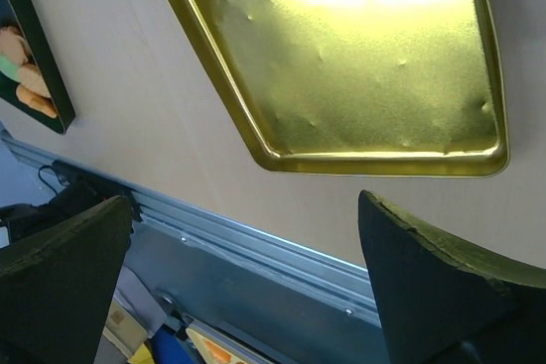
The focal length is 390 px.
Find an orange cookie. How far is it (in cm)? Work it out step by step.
Pixel: (15, 50)
Edge pixels: (5, 28), (21, 65)
Apparent size = √((21 − 5)² + (65 − 28)²) = 40 px
Physical size ≈ 4.0 cm
Depth = focal length × physical size ÷ apparent size = 390 × 4.0 ÷ 40 = 39.0 cm
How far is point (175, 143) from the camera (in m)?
0.391
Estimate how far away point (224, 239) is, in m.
0.469
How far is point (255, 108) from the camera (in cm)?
29.1
